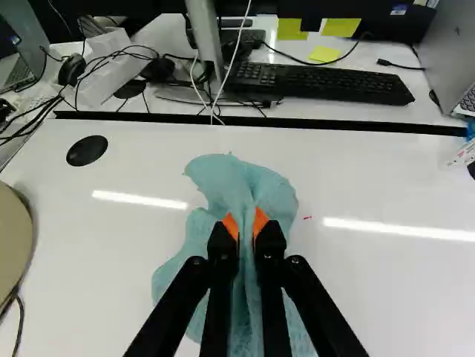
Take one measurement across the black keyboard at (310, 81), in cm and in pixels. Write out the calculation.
Actual size: about 43.0 cm
Opposite edges: (228, 76), (408, 89)
Apparent size = sqrt((408 - 228)^2 + (89 - 76)^2) = 180 px
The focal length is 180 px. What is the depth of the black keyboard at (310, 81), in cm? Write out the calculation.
Depth = focal length * actual size / apparent size = 180 * 43.0 / 180 = 43.0 cm
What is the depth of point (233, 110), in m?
0.427
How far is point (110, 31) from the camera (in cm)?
49.5
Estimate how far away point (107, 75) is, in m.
0.451
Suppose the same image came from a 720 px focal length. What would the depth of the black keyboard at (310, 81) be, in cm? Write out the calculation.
Depth = focal length * actual size / apparent size = 720 * 43.0 / 180 = 172.0 cm
